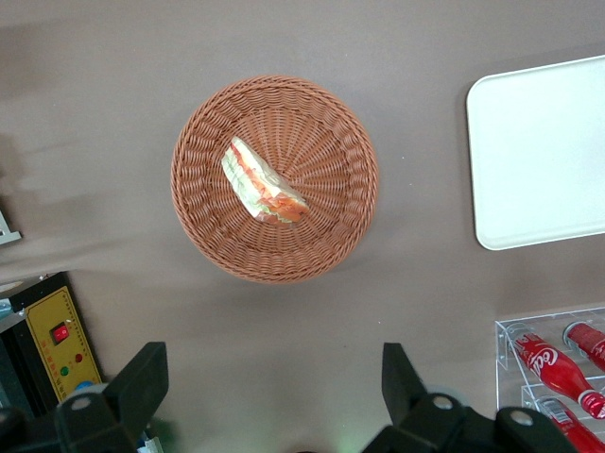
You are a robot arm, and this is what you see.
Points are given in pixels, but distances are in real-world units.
From pixel <432, 381>, how far is pixel <545, 175>?

roughly 39.4 cm

Kindly provide the distance between pixel <320, 439> and pixel <4, 179>.

roughly 69.5 cm

How far does pixel <121, 105> sit from pixel <446, 384>?

roughly 71.0 cm

